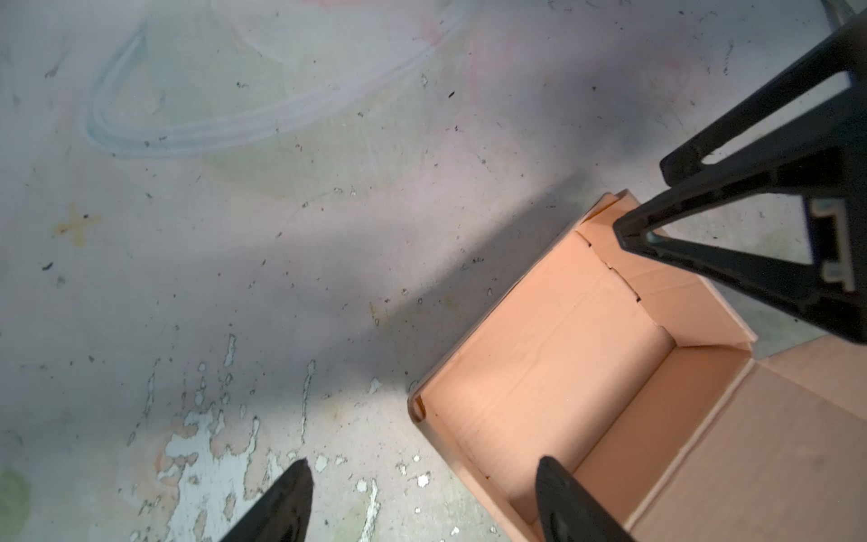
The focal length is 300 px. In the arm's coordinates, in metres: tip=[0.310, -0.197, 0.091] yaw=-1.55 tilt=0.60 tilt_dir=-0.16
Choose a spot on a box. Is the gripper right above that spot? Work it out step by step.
Box: at (597, 371)
Spot straight below the gripper: (400, 408)
Offset right in the image ≈ 0.122 m
Offset up in the image ≈ 0.019 m
Image right, in the arm's axes = (cos(yaw), sin(yaw)) = (cos(-1.55), sin(-1.55)) = (0.021, -1.000)
Image up, in the arm's axes = (-sin(yaw), cos(yaw)) = (1.000, 0.021)
Move = offset right × image right + offset up × image up = 0.122 × (0.021, -1.000) + 0.019 × (1.000, 0.021) = (0.022, -0.122) m
Goal = tip + move = (0.310, -0.197) + (0.022, -0.122) = (0.332, -0.319) m
Distance to move = √(0.022² + (-0.122)²) = 0.124 m
Lined up (within 0.02 m)? 0.124 ≥ 0.02, so no
